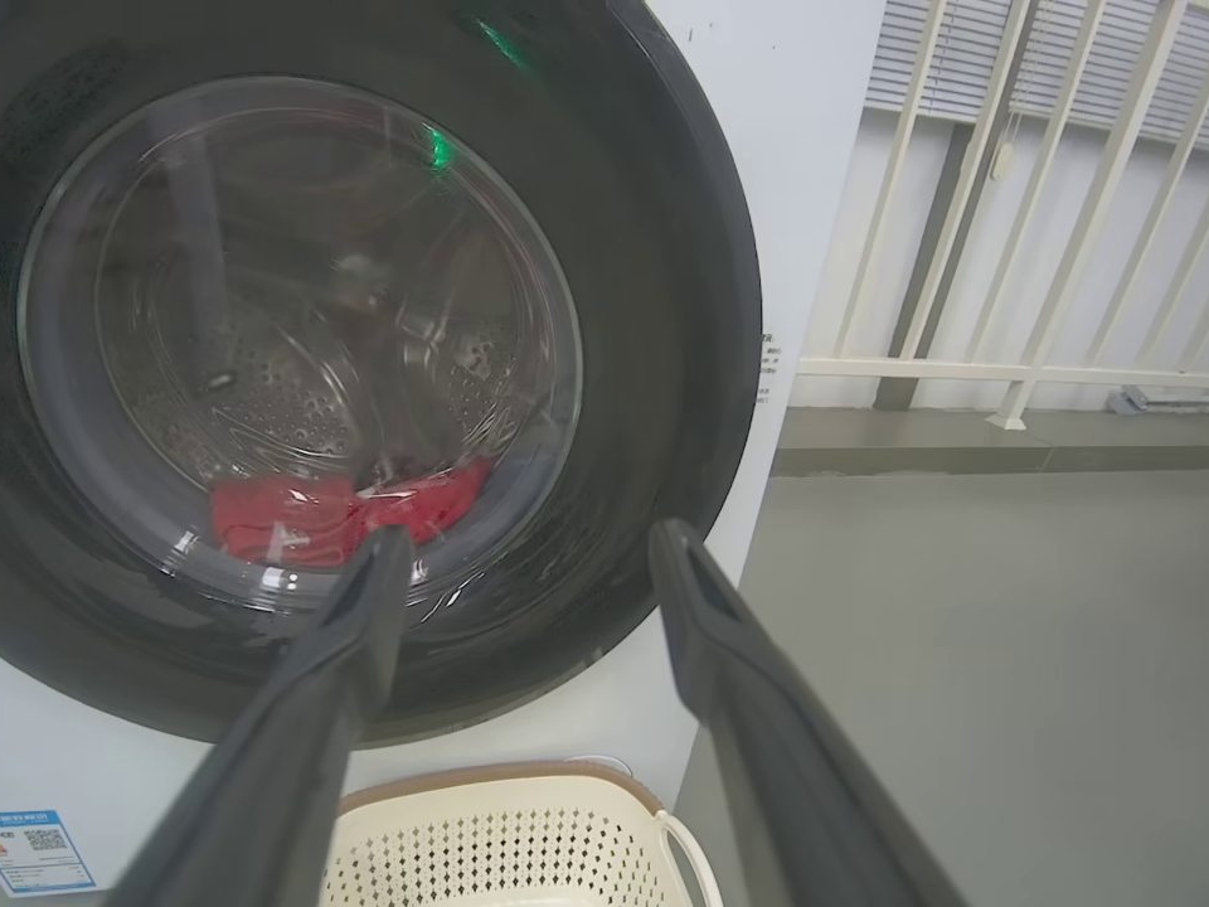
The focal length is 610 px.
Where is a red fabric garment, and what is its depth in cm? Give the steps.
Pixel: (286, 520)
Opposite edges: (215, 528), (468, 508)
Span in pixels = sqrt((468 - 215)^2 + (528 - 508)^2) = 254 px
Physical span ≈ 17.3 cm
Distance from the camera = focal length * physical span / span in pixels = 610 * 17.3 / 254 = 41.5 cm
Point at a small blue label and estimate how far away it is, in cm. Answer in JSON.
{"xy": [23, 839], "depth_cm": 44.4}
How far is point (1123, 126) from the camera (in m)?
1.110
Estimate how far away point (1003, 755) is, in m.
0.678
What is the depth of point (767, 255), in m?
0.353
